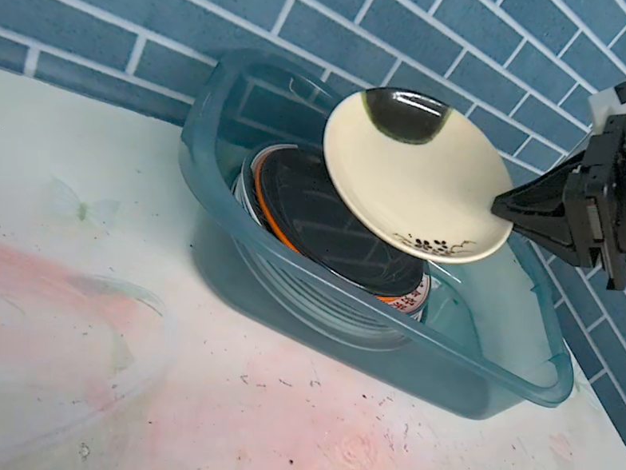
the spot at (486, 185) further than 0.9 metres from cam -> no
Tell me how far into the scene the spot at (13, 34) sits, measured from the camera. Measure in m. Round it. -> 0.49
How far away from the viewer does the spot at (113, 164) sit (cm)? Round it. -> 46
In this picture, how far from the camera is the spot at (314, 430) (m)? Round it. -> 0.37
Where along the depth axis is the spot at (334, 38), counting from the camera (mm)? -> 553
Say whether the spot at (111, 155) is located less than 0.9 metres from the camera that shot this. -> yes
